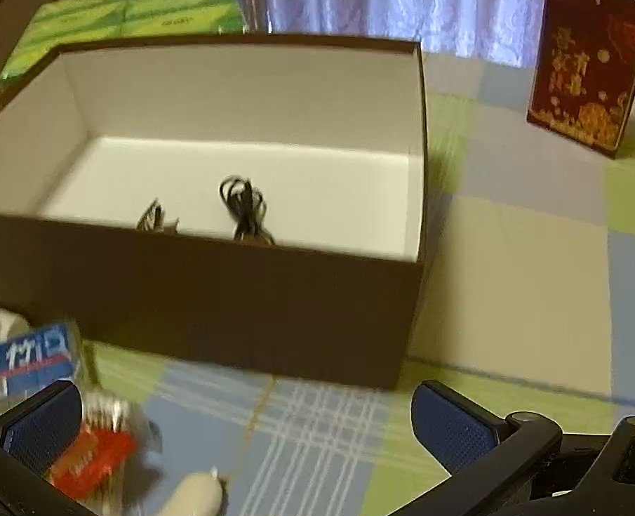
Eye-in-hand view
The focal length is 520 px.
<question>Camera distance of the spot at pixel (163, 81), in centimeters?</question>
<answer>Approximately 45.3 cm</answer>
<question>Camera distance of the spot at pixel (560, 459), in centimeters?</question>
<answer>Approximately 8.5 cm</answer>
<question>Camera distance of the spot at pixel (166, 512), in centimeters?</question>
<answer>Approximately 24.3 cm</answer>
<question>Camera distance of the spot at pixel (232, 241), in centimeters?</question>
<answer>Approximately 24.0 cm</answer>
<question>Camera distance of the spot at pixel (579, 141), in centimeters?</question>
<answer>Approximately 49.2 cm</answer>
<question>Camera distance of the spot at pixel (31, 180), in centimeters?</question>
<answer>Approximately 42.6 cm</answer>
